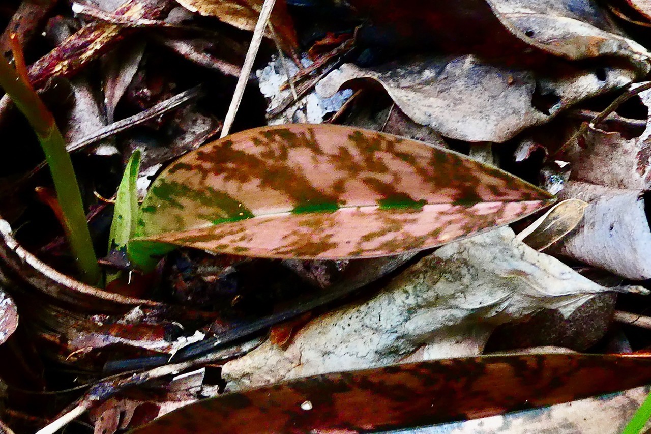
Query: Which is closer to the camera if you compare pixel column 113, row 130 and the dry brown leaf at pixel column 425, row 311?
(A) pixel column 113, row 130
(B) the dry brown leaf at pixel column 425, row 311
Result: B
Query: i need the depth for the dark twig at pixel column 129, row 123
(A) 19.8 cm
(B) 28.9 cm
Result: A
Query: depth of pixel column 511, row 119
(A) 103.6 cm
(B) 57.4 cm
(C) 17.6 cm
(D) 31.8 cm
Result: C
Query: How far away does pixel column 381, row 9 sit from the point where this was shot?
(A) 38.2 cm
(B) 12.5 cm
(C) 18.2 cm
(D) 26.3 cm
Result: C
